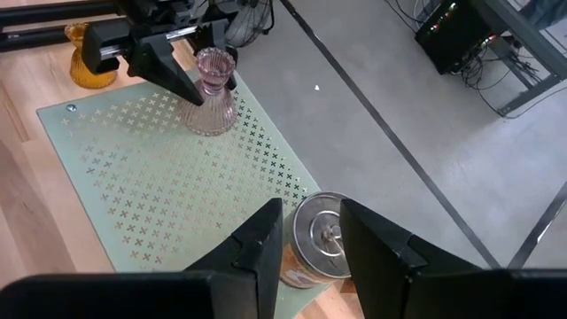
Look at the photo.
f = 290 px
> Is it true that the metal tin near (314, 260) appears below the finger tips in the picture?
Yes.
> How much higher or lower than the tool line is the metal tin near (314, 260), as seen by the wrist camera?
Move 10.1 cm down.
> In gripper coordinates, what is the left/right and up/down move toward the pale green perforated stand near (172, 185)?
It's 13.6 cm left and 7.7 cm down.
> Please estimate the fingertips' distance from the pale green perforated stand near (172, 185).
I'd put it at 23.8 cm.
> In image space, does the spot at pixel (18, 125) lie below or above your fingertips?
The spot at pixel (18, 125) appears above the fingertips in the 2D image.
